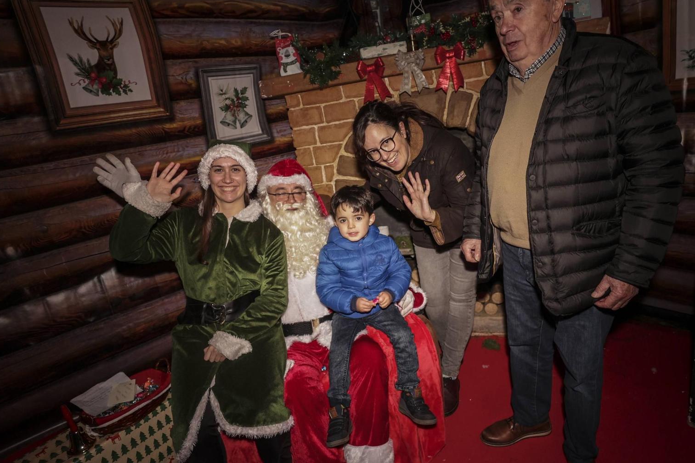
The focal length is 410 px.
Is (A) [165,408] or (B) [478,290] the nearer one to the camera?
(A) [165,408]

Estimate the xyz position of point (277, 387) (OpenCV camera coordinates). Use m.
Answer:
(-0.40, 0.88, 2.33)

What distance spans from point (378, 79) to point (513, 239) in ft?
7.01

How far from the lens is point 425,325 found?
2646 mm

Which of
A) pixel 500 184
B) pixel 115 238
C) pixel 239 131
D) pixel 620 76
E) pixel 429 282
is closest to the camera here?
pixel 620 76

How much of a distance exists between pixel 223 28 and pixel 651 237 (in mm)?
3622

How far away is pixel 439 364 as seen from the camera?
8.37 ft

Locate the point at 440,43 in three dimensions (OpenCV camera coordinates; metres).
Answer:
(0.79, -1.60, 3.41)

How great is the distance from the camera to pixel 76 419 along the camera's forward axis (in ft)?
8.61

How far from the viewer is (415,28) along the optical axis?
3.48 meters

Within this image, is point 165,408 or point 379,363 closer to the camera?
point 379,363

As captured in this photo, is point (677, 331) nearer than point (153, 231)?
No

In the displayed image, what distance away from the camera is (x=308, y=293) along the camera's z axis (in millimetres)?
2760

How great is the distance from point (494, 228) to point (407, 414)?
1208mm

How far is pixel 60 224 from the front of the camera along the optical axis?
10.2ft

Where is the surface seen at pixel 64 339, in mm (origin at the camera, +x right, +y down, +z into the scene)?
(-2200, 842, 3229)

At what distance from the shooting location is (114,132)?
320 centimetres

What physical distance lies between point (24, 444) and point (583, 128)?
14.1 ft

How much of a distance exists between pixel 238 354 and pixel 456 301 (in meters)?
1.56

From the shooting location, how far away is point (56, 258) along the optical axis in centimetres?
313

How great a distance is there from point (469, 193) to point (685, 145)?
201 cm

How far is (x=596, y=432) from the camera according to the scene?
2.52 m

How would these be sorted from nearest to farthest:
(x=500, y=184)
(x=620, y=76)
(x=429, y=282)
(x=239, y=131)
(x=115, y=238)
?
1. (x=620, y=76)
2. (x=500, y=184)
3. (x=115, y=238)
4. (x=429, y=282)
5. (x=239, y=131)
